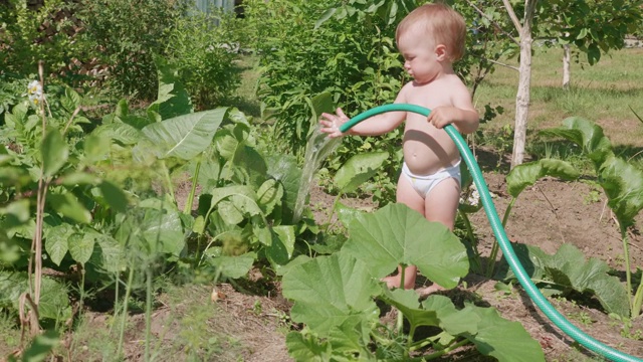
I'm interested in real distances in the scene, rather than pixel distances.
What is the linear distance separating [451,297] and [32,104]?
2171 mm

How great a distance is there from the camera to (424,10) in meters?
3.02

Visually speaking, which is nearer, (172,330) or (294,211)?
(172,330)

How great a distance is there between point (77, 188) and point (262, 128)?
3.80 m

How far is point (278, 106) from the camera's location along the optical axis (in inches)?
194

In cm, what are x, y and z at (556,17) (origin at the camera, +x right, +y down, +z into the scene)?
(159, -111, 529)

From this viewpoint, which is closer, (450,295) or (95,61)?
(450,295)

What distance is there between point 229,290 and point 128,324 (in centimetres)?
57

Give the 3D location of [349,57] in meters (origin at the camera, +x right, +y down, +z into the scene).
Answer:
(0.17, -0.74, 4.71)

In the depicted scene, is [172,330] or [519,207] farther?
[519,207]

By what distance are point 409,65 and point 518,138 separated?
2.07 meters

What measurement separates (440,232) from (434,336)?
1.11 ft

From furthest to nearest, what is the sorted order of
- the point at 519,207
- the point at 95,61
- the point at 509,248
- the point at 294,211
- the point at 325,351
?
the point at 95,61 > the point at 519,207 > the point at 294,211 > the point at 509,248 > the point at 325,351

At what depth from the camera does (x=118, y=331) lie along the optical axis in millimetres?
2387

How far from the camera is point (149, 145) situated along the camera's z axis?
2.77 m

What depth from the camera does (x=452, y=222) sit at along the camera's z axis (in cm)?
301

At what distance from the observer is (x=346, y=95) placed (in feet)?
15.3

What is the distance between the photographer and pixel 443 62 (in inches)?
119

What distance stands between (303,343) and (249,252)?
784 millimetres

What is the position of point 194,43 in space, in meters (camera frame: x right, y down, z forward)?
(-1.05, -1.13, 6.43)

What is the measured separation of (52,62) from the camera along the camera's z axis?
18.4ft

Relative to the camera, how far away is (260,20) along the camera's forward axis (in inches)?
213

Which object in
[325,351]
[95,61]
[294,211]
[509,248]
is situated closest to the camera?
[325,351]
